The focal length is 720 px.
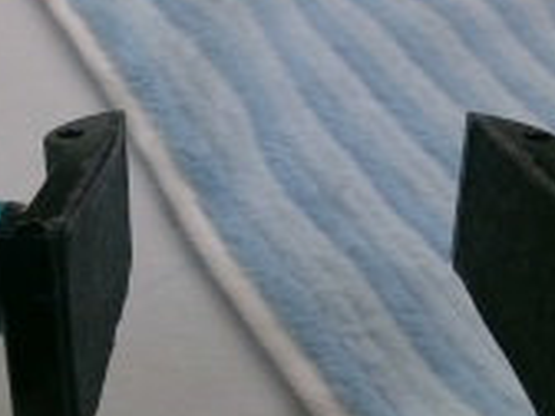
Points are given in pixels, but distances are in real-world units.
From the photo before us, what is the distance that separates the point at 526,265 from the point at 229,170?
0.280 feet

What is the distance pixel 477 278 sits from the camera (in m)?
0.10

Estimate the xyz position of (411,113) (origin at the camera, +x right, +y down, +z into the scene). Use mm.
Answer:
(34, -25, 187)

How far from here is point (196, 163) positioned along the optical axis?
0.16 metres

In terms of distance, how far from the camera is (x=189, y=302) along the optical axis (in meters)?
0.14

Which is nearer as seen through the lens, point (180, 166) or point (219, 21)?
point (180, 166)

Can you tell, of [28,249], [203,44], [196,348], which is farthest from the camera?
[203,44]

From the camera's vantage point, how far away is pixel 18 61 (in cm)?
16.6

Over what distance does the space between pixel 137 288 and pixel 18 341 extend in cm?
6.8

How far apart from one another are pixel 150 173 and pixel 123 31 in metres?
0.04

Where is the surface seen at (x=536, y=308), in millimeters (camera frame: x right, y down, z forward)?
(30, 12, 88)

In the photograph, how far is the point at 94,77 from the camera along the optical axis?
0.17m

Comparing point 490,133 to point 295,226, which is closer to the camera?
point 490,133

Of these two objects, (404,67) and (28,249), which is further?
(404,67)

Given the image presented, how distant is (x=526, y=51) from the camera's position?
214mm

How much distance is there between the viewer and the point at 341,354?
14.4cm

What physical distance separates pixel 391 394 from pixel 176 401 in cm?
4.1

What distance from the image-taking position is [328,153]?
0.567ft

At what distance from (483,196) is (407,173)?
0.249 ft

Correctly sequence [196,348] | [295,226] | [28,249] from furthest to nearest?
1. [295,226]
2. [196,348]
3. [28,249]

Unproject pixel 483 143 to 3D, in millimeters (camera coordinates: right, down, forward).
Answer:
(28, -9, 99)

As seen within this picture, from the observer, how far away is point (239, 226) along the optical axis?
15.5cm

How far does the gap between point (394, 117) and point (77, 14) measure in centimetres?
8.6
